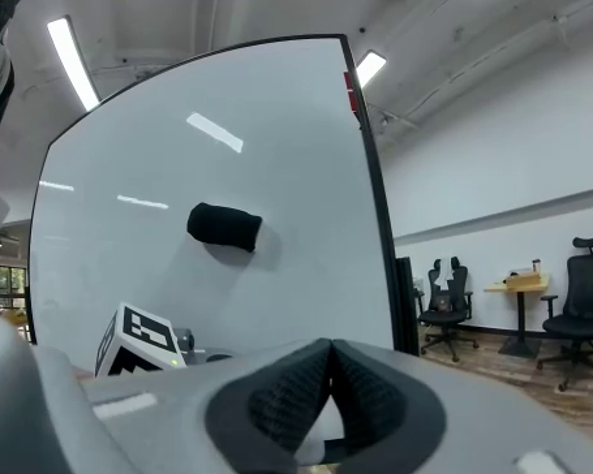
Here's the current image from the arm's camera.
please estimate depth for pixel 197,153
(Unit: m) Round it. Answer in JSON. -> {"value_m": 0.36}
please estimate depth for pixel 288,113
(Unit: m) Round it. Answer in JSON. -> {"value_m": 0.35}
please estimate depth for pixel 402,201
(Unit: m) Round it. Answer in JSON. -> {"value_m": 2.79}
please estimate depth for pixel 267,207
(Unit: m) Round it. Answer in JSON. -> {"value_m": 0.32}
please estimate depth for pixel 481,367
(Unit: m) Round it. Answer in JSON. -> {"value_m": 1.09}
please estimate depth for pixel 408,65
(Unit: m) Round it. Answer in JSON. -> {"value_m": 1.58}
